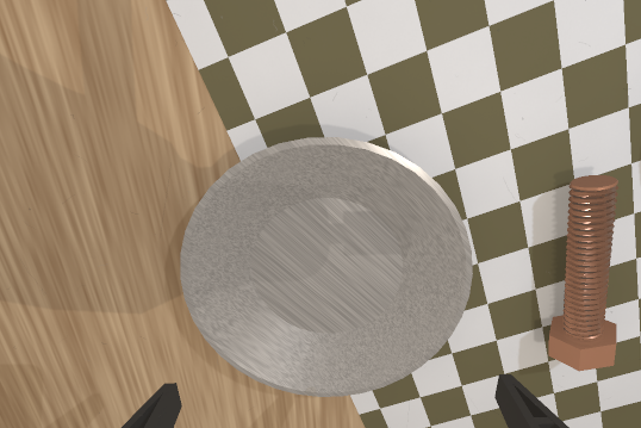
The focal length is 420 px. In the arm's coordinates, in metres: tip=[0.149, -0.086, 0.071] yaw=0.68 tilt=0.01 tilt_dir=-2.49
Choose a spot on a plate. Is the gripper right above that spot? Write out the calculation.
Plate: at (325, 266)
Where the gripper would land: (336, 248)
Error right in the image ≈ -0.006 m
Error up in the image ≈ -0.011 m
Image right, in the arm's axes = (cos(yaw), sin(yaw)) = (cos(0.68), sin(0.68)) = (0.778, 0.629)
Image up, in the arm's axes = (-sin(yaw), cos(yaw)) = (-0.629, 0.778)
Move = error right × image right + error up × image up = -0.006 × (0.778, 0.629) + (-0.011) × (-0.629, 0.778) = (0.002, -0.012) m
Goal = tip + move = (0.149, -0.086) + (0.002, -0.012) = (0.151, -0.098) m
Length of the move = √(0.002² + (-0.012)²) = 0.012 m
Lined up (within 0.02 m)? 0.012 < 0.02, so yes
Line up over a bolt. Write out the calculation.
Bolt: at (586, 277)
Where the gripper would land: (336, 248)
Error right in the image ≈ 0.123 m
Error up in the image ≈ -0.009 m
Image right, in the arm's axes = (cos(yaw), sin(yaw)) = (cos(0.68), sin(0.68)) = (0.778, 0.629)
Image up, in the arm's axes = (-sin(yaw), cos(yaw)) = (-0.629, 0.778)
Move = error right × image right + error up × image up = 0.123 × (0.778, 0.629) + (-0.009) × (-0.629, 0.778) = (0.101, 0.070) m
Goal = tip + move = (0.149, -0.086) + (0.101, 0.070) = (0.250, -0.016) m
Length of the move = √(0.101² + 0.070²) = 0.123 m
Already lined up (within 0.02 m)? 0.123 ≥ 0.02, so no
